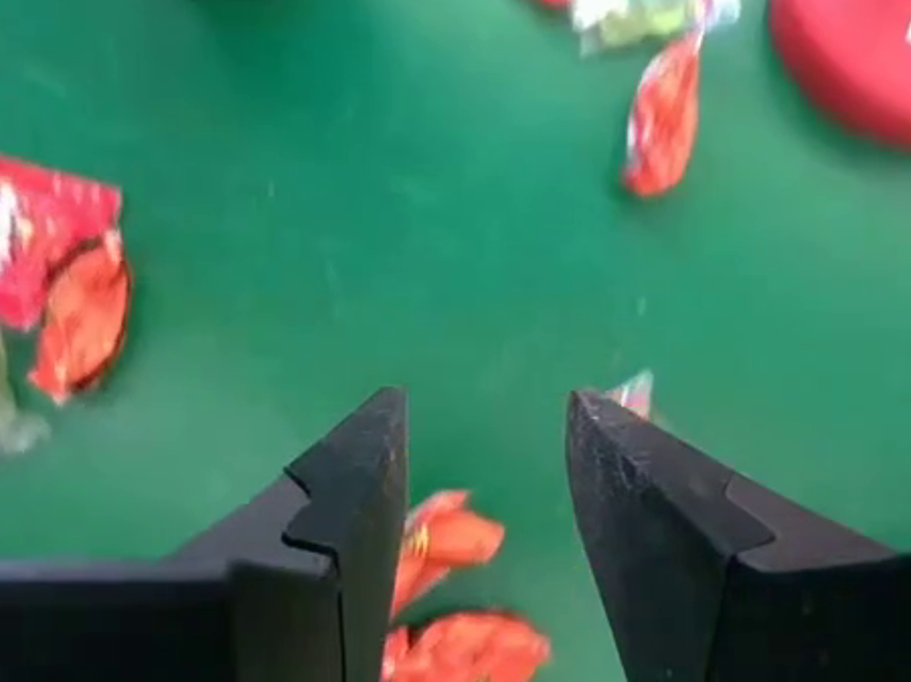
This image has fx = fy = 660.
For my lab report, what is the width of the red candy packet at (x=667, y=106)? 3.1 cm
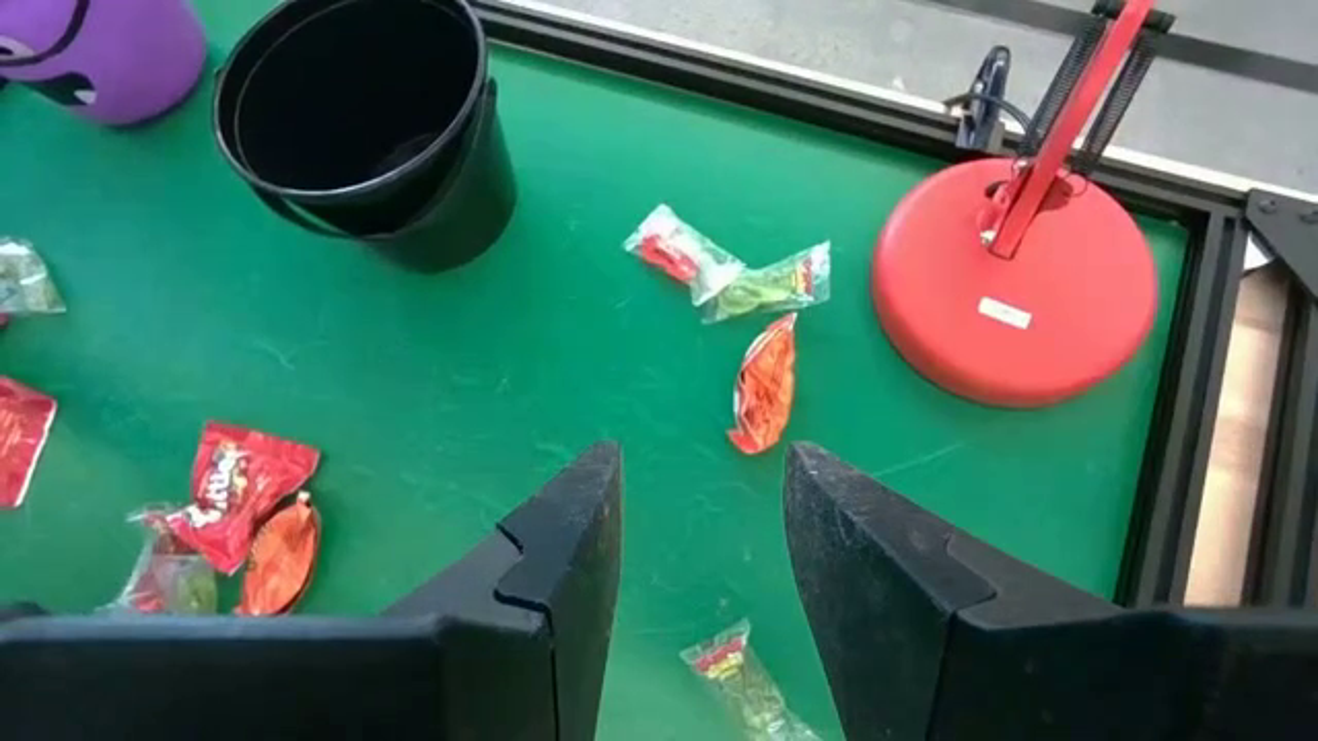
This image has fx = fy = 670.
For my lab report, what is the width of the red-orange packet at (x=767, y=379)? 3.1 cm
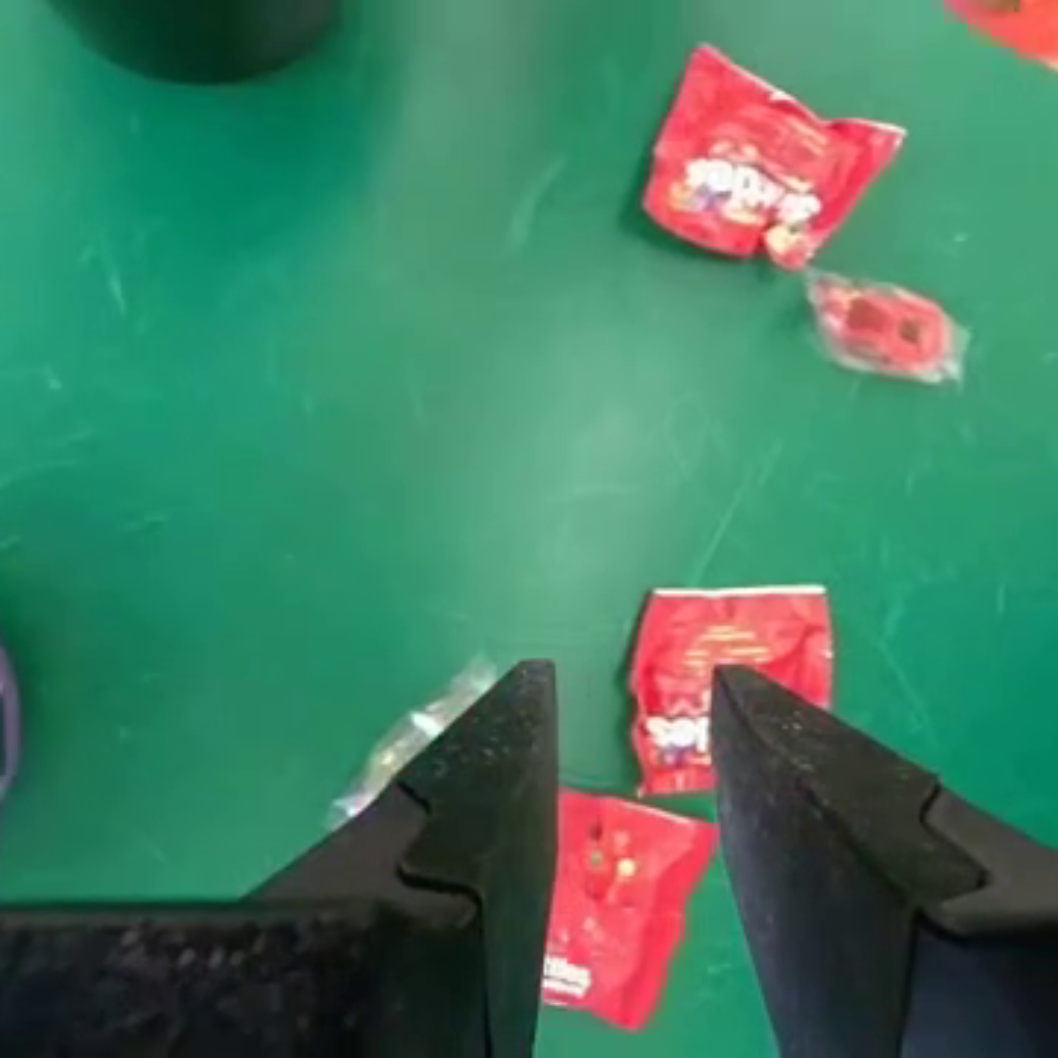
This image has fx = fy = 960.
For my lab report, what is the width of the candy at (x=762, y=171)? 7.2 cm
